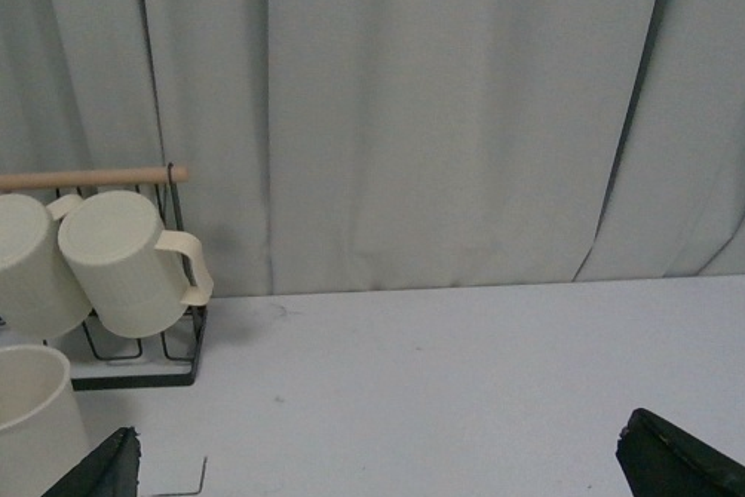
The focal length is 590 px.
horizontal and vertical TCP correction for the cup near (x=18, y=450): left 18.8 centimeters, down 19.4 centimeters
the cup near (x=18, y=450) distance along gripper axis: 19.1 centimeters
